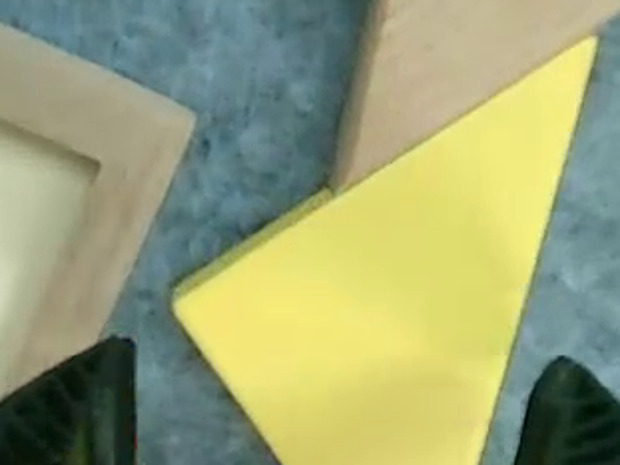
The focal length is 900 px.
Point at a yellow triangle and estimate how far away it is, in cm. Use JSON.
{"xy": [357, 326], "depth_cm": 13.5}
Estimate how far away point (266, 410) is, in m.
0.138
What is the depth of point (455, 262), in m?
0.133
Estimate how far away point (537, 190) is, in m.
0.129
